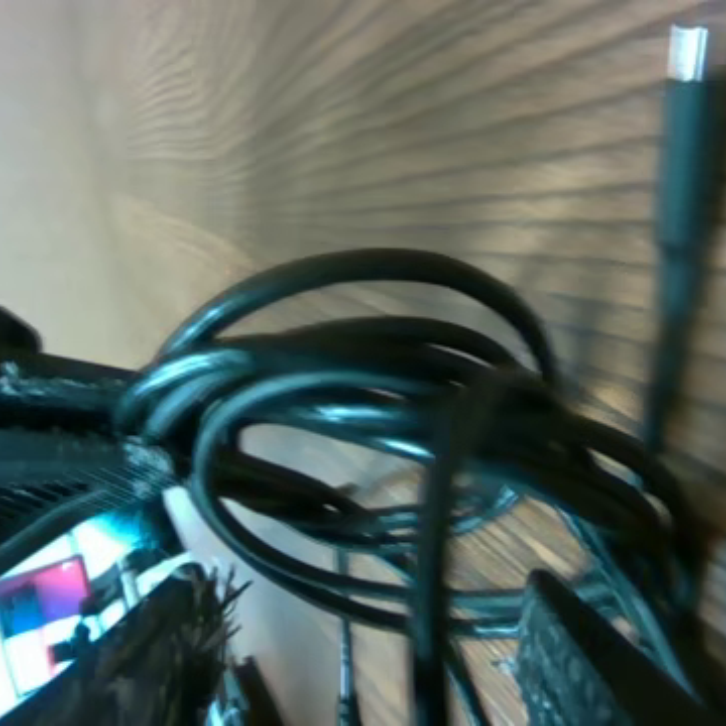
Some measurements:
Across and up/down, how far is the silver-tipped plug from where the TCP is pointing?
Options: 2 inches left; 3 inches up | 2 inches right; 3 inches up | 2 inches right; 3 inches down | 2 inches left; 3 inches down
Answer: 2 inches right; 3 inches up
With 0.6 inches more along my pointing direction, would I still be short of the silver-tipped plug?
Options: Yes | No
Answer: Yes
